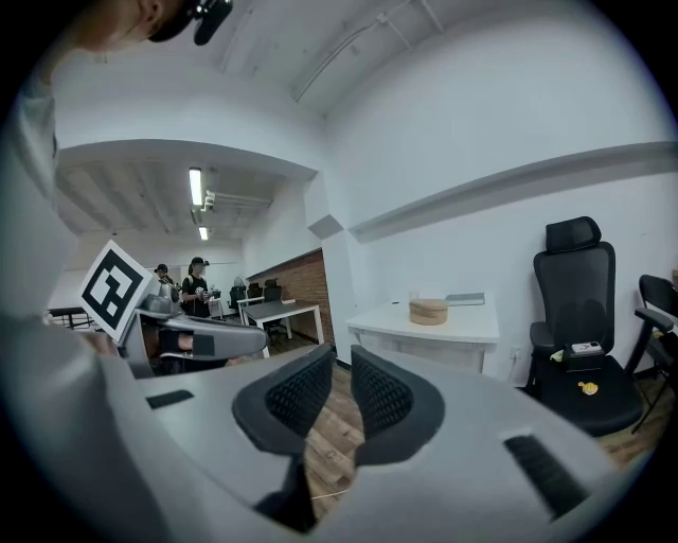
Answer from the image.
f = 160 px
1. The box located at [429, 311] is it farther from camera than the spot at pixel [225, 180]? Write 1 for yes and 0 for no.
0
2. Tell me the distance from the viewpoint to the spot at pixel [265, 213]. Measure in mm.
3671 mm
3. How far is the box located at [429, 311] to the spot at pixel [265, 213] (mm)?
4063 mm
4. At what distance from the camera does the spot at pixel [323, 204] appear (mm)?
1482 mm
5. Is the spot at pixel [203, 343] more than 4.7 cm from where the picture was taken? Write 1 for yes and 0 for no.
1
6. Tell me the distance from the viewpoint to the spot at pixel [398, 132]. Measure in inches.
39.4 in
